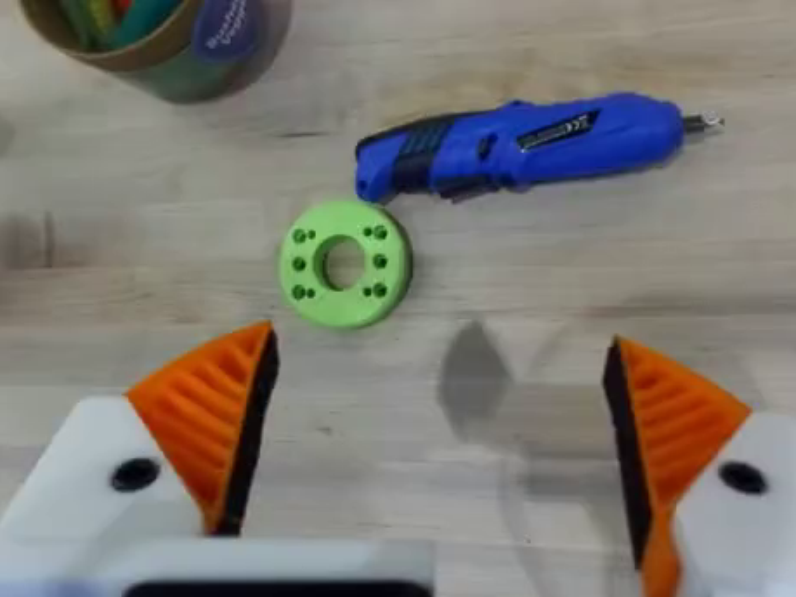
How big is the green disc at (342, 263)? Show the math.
Actual size: about 8.9 cm
Edges: (280, 263), (408, 263)
Apparent size = 408 - 280 = 128 px
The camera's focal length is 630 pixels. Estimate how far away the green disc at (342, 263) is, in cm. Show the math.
Distance from the camera = focal length * actual size / apparent size = 630 * 8.9 / 128 = 43.8 cm
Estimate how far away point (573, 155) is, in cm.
38.0
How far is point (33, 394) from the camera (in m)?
0.493
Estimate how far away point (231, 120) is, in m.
0.474
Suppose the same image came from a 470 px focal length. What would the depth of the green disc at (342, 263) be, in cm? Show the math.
Distance from the camera = focal length * actual size / apparent size = 470 * 8.9 / 128 = 32.7 cm
